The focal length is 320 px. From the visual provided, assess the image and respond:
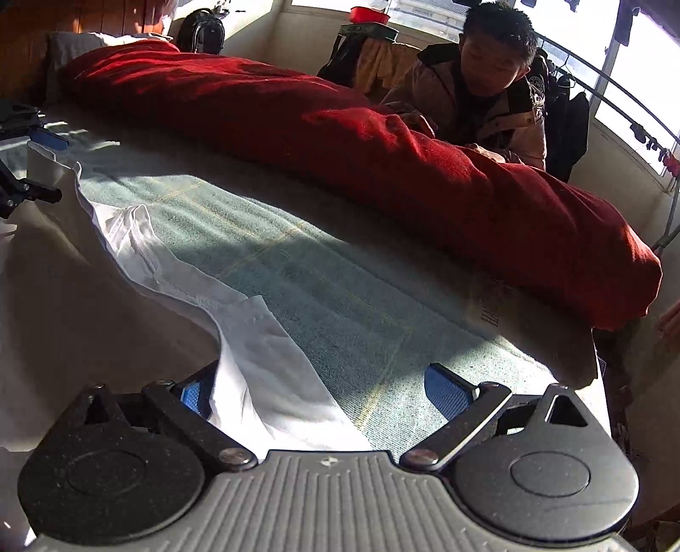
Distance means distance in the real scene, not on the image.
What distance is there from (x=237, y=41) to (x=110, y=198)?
216.3 centimetres

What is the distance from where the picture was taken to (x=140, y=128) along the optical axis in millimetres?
513

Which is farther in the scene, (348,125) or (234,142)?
(234,142)

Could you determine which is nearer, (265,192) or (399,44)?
(265,192)

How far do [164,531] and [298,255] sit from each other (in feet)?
0.92

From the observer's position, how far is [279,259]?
0.958 ft

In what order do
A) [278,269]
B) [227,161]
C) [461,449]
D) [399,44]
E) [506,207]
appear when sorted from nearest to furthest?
[461,449]
[278,269]
[506,207]
[227,161]
[399,44]

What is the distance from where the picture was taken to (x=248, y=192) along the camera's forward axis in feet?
1.24

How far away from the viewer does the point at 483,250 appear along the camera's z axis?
37.8 centimetres

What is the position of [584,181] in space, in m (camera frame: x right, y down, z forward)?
(1.567, -0.682, 1.391)

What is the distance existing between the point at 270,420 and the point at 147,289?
131 millimetres

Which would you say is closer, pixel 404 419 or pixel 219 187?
pixel 404 419

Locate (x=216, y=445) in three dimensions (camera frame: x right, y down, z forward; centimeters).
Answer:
(-2.5, 3.3, 6.1)

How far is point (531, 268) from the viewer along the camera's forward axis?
14.41 inches

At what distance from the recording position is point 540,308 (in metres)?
0.37

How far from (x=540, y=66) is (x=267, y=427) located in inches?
52.41

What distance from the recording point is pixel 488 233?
1.204ft

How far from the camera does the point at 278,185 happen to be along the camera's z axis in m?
0.41

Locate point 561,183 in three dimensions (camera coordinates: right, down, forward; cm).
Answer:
(40.2, -19.0, 41.8)

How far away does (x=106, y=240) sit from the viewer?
0.764 feet

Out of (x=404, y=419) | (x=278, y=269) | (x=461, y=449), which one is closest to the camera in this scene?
(x=461, y=449)

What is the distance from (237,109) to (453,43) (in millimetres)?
572

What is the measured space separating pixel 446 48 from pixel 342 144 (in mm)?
520
